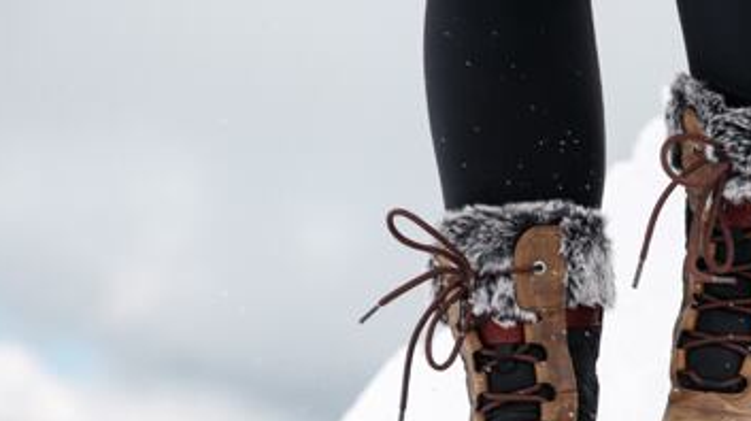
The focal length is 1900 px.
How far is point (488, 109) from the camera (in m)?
1.173
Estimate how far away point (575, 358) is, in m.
1.229
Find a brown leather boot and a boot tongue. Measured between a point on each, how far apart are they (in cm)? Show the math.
Brown leather boot: at (743, 315), depth ≈ 124.2 cm
Boot tongue: at (728, 320), depth ≈ 124.3 cm
Gap across the image ≈ 1.0 cm
Depth gap = 124.3 - 124.2 = 0.1 cm
Total distance = √(gap across the image² + depth gap²) = √(1.0² + 0.1²) = 1.0 cm
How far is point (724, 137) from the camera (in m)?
1.196
